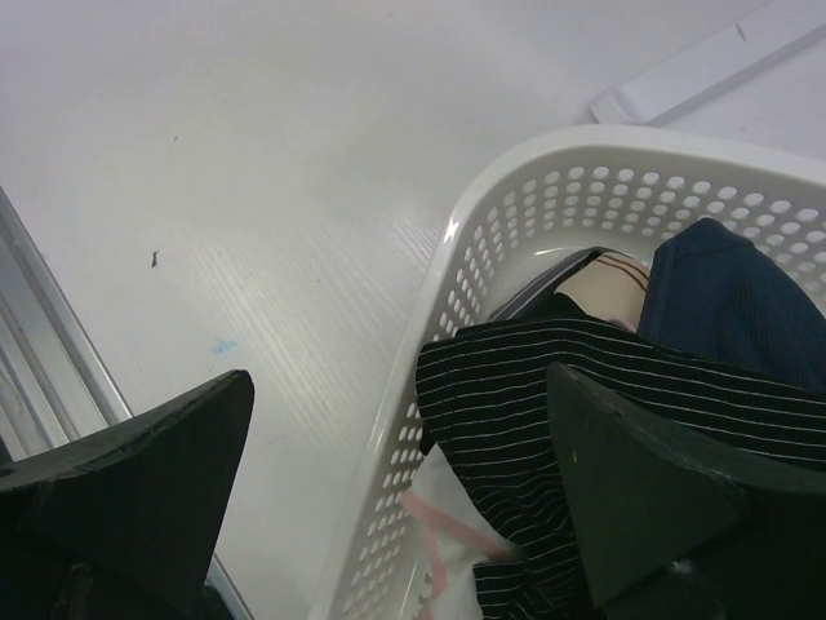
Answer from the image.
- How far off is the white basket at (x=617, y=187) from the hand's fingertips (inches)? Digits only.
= 6.8
